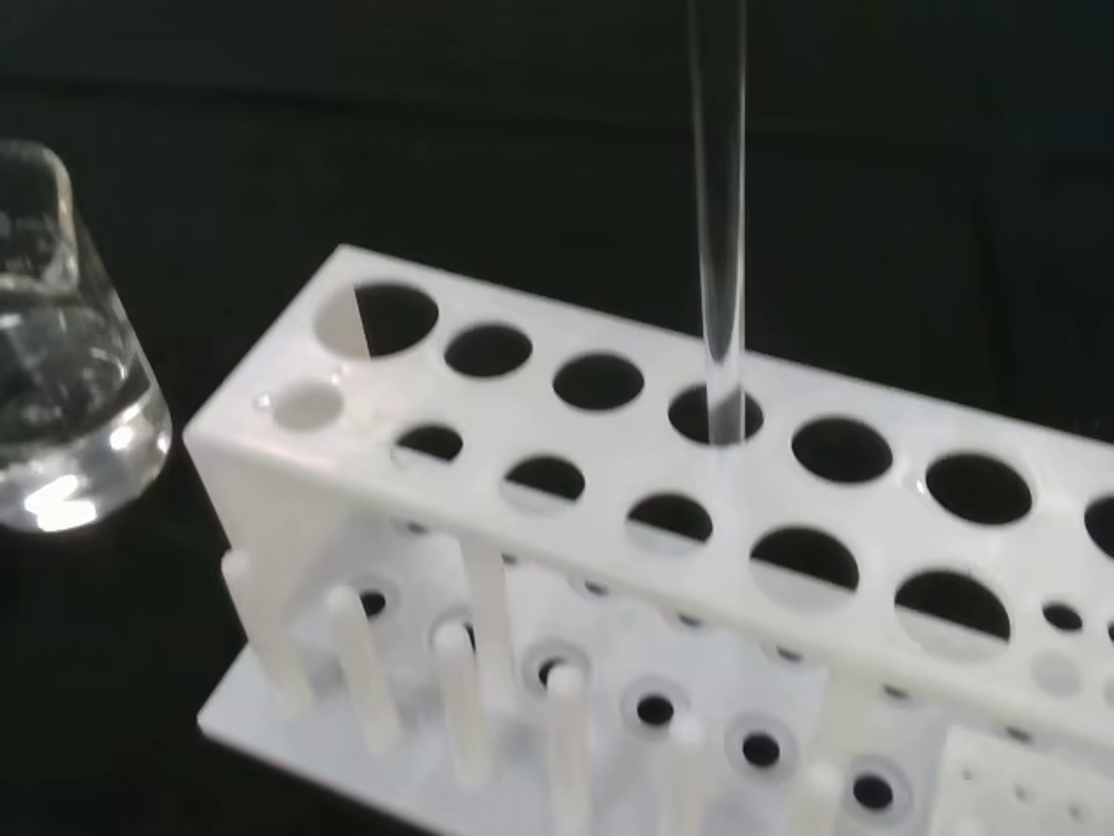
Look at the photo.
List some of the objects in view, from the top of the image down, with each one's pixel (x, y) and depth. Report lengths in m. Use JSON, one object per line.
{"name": "clear glass flask", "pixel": [86, 420], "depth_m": 0.317}
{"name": "white plastic test tube rack", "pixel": [489, 570], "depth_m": 0.231}

